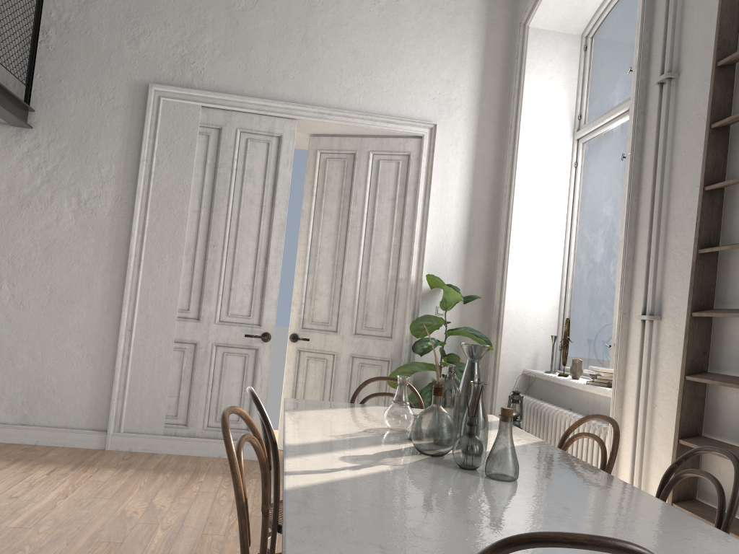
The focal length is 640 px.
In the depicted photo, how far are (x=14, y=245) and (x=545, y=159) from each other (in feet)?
14.0

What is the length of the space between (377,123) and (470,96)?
85 centimetres

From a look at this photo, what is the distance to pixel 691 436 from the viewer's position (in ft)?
8.46

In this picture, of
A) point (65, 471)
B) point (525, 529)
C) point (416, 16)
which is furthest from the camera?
point (416, 16)

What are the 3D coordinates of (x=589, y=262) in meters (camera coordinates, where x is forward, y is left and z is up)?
(4.85, -1.66, 0.15)

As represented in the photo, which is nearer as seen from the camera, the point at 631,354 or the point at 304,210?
the point at 631,354

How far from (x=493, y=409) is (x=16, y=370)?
375cm

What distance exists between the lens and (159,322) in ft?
16.8

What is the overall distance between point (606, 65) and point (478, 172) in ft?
4.22

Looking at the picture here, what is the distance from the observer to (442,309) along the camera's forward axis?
5.08 m

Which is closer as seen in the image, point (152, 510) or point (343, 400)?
point (152, 510)

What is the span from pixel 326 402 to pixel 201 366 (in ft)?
7.33

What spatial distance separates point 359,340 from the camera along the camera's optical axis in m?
5.49

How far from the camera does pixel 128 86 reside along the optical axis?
5.17 meters

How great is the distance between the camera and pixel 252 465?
16.3 ft

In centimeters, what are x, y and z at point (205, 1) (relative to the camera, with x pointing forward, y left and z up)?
(528, 135, 232)

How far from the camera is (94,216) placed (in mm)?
5088

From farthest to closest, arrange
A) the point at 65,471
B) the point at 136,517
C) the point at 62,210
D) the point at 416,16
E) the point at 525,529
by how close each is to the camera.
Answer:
the point at 416,16 > the point at 62,210 > the point at 65,471 > the point at 136,517 > the point at 525,529

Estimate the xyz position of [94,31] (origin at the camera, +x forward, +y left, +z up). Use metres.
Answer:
(5.15, 2.21, 2.02)

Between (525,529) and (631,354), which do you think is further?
(631,354)

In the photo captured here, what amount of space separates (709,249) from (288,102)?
12.0ft

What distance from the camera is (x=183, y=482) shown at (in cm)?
432

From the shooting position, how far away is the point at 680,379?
8.52ft
